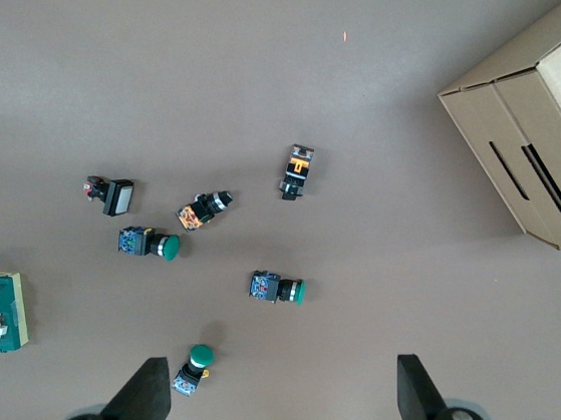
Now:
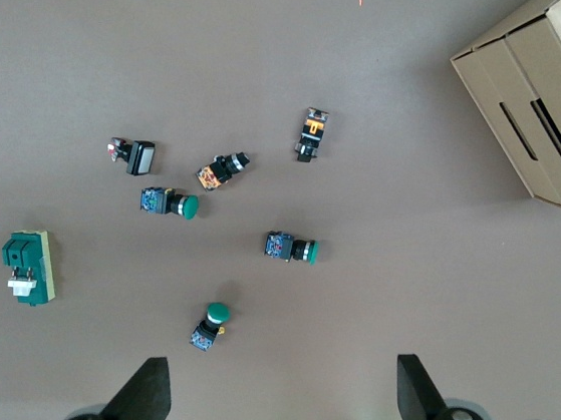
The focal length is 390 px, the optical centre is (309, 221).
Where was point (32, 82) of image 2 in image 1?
[3, 120]
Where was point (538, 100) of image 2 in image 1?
[529, 146]
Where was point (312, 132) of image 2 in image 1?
[297, 171]
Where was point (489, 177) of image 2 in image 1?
[480, 213]
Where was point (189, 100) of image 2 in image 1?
[168, 137]
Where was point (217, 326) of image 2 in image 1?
[200, 370]
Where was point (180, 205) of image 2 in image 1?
[160, 246]
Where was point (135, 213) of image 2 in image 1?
[113, 254]
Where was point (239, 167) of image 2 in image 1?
[221, 207]
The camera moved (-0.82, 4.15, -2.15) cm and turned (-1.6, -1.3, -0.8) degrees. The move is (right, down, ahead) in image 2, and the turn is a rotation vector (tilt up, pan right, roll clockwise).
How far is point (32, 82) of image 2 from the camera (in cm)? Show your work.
Same point in image 1: (3, 120)
Lens distortion: small
Corrected for the turn = (3, 120) rotated by (1.6, 1.3, 0.8) degrees = (16, 106)
Shift in y = 106 - 82 = 24 px
Pixels from centre = 106 - 221 = -115 px
Depth = (focal length * move down - pixels from centre * move ahead) / shift = (390 * 4.15 - (-115) * (-2.15)) / 24 = (1618.5 - 247.25) / 24 = 1371.25 / 24 = 57.1 cm
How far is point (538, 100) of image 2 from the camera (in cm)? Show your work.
Same point in image 1: (529, 146)
Lens distortion: small
Corrected for the turn = (529, 146) rotated by (1.6, 1.3, 0.8) degrees = (543, 137)
Shift in y = 137 - 100 = 37 px
Pixels from centre = 137 - 221 = -84 px
Depth = (focal length * move down - pixels from centre * move ahead) / shift = (390 * 4.15 - (-84) * (-2.15)) / 37 = (1618.5 - 180.6) / 37 = 1437.9 / 37 = 38.9 cm
